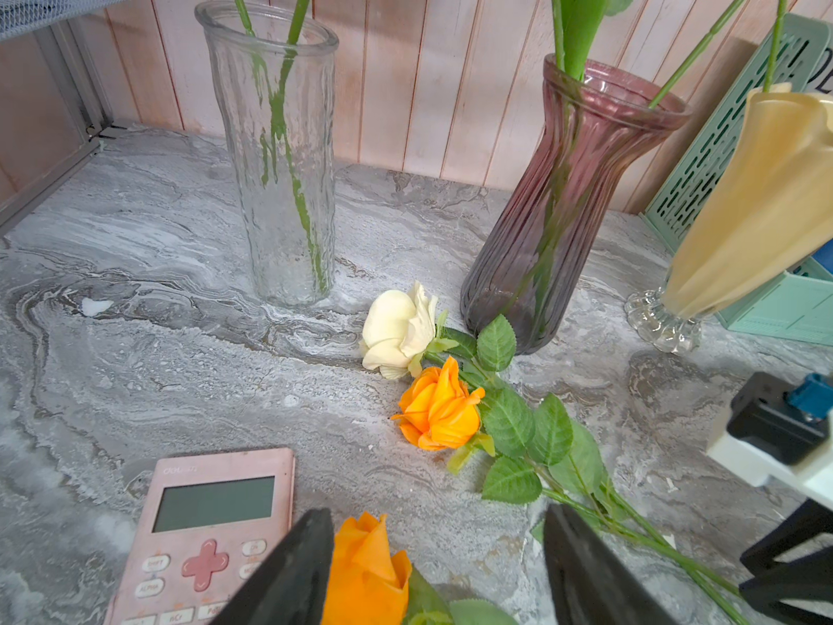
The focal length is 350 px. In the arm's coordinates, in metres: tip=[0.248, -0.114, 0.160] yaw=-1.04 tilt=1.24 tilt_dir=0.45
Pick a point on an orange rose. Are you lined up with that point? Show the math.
Orange rose: at (441, 420)
Going straight down, the gripper lands at: (393, 584)
Offset right in the picture: about 0.024 m
Offset up in the picture: about 0.082 m
Picture right, in the arm's axes = (cos(yaw), sin(yaw)) = (cos(-1.04), sin(-1.04)) = (0.506, -0.862)
Picture up, in the arm's axes = (-sin(yaw), cos(yaw)) = (0.862, 0.506)
Move = offset right * picture right + offset up * picture up = 0.024 * (0.506, -0.862) + 0.082 * (0.862, 0.506) = (0.083, 0.021) m
New position = tip + move = (0.248, -0.114) + (0.083, 0.021) = (0.331, -0.093) m
Length of the move = sqrt(0.083^2 + 0.021^2) = 0.086 m
Lined up (within 0.02 m)? 0.086 >= 0.02, so no
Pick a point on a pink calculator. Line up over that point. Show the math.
Pink calculator: at (215, 513)
Going straight down, the gripper lands at: (393, 584)
Offset right in the picture: about -0.100 m
Offset up in the picture: about 0.035 m
Picture right, in the arm's axes = (cos(yaw), sin(yaw)) = (cos(-1.04), sin(-1.04)) = (0.506, -0.862)
Picture up, in the arm's axes = (-sin(yaw), cos(yaw)) = (0.862, 0.506)
Move = offset right * picture right + offset up * picture up = -0.100 * (0.506, -0.862) + 0.035 * (0.862, 0.506) = (-0.020, 0.104) m
New position = tip + move = (0.248, -0.114) + (-0.020, 0.104) = (0.228, -0.010) m
Length of the move = sqrt((-0.020)^2 + 0.104^2) = 0.106 m
Lined up already (within 0.02 m)? 0.106 >= 0.02, so no
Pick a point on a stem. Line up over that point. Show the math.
Stem: at (778, 33)
Going straight down, the gripper lands at: (393, 584)
Offset right in the picture: about 0.237 m
Offset up in the picture: about 0.293 m
Picture right, in the arm's axes = (cos(yaw), sin(yaw)) = (cos(-1.04), sin(-1.04)) = (0.506, -0.862)
Picture up, in the arm's axes = (-sin(yaw), cos(yaw)) = (0.862, 0.506)
Move = offset right * picture right + offset up * picture up = 0.237 * (0.506, -0.862) + 0.293 * (0.862, 0.506) = (0.372, -0.056) m
New position = tip + move = (0.248, -0.114) + (0.372, -0.056) = (0.620, -0.170) m
Length of the move = sqrt(0.372^2 + (-0.056)^2) = 0.376 m
Lined up already (within 0.02 m)? 0.376 >= 0.02, so no
